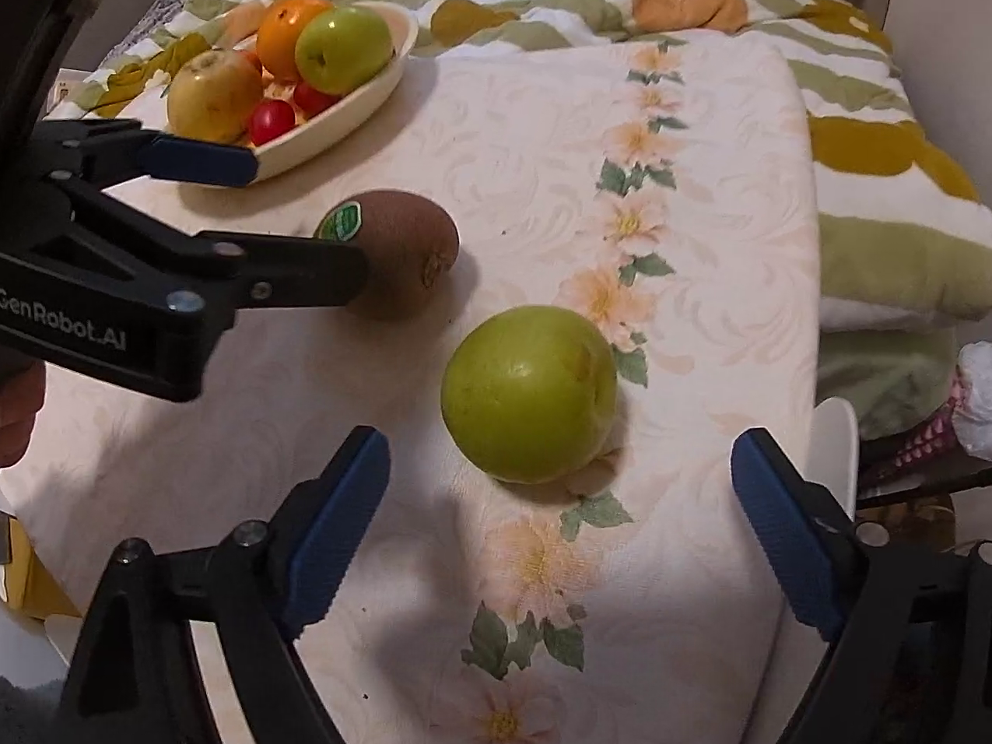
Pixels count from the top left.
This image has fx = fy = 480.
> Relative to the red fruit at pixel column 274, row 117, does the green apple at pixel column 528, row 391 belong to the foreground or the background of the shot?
the foreground
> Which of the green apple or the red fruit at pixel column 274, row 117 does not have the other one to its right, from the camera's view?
the green apple
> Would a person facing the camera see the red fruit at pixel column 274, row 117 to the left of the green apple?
no
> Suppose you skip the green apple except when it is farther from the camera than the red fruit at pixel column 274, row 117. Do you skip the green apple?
yes
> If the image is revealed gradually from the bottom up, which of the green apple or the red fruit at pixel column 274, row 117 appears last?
the red fruit
